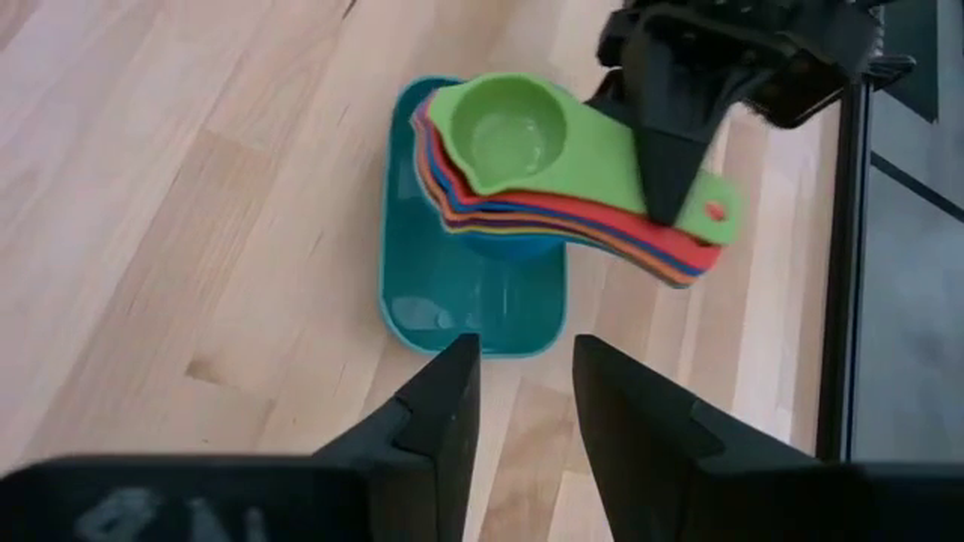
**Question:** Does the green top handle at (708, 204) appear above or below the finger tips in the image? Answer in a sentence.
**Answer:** In the image, the green top handle at (708, 204) is above the finger tips.

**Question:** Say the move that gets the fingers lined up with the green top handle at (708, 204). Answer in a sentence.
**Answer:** The move is 8.3 centimetres right and 1.1 centimetres up.

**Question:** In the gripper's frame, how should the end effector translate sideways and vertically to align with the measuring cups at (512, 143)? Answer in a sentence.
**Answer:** The sideways and vertical offset from the gripper's axis to the measuring cups at (512, 143) is 0.2 centimetres right and 3.3 centimetres up.

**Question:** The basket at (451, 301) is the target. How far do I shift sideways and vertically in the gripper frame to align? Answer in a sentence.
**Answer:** The in-plane displacement from the gripper axis to the basket at (451, 301) amounts to 3.1 centimetres left and 7.3 centimetres down.

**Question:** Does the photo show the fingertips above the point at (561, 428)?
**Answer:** Yes.

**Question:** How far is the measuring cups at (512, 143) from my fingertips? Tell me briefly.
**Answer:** Around 12.2 centimetres to the measuring cups at (512, 143).

